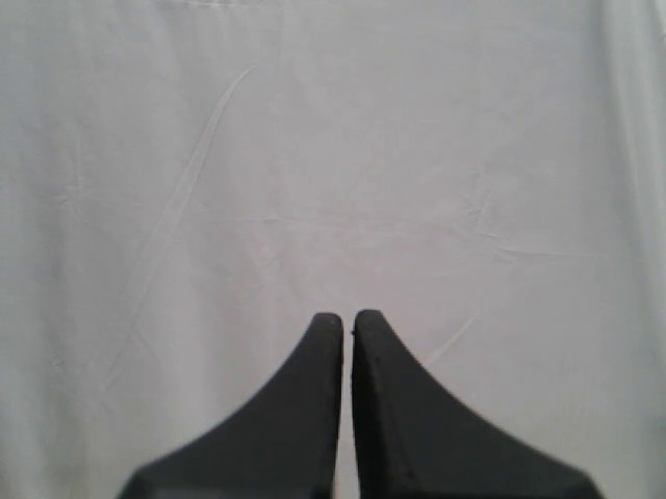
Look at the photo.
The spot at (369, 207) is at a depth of 775 mm.
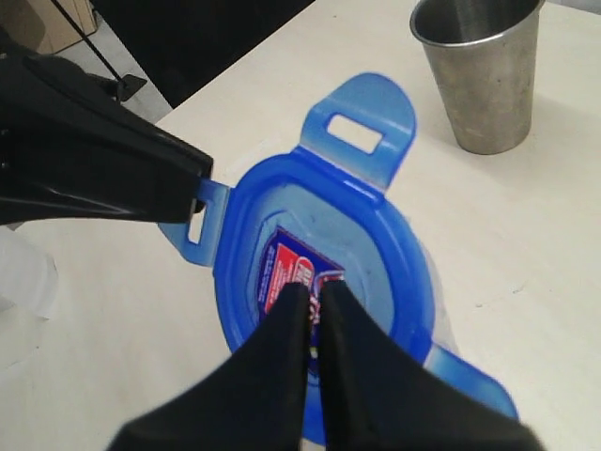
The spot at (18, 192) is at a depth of 164 mm.
